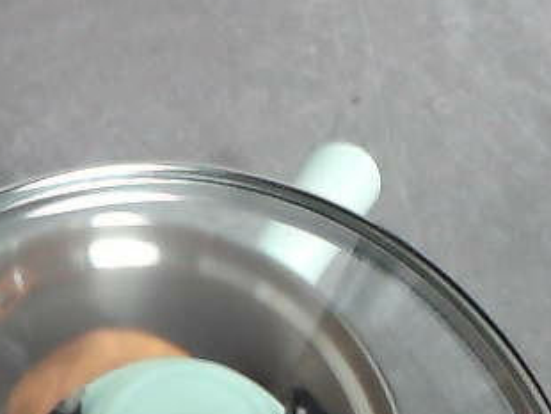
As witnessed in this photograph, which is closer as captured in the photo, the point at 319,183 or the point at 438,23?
the point at 319,183

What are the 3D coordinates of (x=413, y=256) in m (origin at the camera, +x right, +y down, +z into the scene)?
(0.031, 0.011, 0.189)

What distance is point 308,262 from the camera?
18.9 centimetres

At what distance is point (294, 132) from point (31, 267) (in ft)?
1.087

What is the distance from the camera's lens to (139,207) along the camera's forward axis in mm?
185

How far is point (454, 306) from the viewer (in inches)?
7.28

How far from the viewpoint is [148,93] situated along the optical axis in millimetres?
489

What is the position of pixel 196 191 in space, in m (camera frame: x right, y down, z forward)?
(-0.018, -0.004, 0.188)

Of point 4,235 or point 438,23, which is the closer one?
point 4,235

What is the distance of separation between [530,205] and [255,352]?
1.166 ft

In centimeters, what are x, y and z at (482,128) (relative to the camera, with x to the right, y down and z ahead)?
(13.0, -4.9, 53.2)

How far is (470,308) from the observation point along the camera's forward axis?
184mm

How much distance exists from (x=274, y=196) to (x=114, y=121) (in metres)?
0.299

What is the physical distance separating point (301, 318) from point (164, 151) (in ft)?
0.962

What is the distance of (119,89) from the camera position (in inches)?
19.11

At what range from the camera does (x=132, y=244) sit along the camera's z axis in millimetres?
185

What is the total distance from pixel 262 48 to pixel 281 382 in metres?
0.377

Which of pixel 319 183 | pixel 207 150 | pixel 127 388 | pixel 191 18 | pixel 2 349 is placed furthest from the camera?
pixel 191 18

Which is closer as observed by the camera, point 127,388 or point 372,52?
point 127,388

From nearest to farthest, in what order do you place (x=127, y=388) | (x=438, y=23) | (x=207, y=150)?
(x=127, y=388), (x=207, y=150), (x=438, y=23)

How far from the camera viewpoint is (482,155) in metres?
0.519

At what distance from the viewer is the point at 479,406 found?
181 millimetres

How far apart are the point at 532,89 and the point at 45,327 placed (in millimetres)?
456
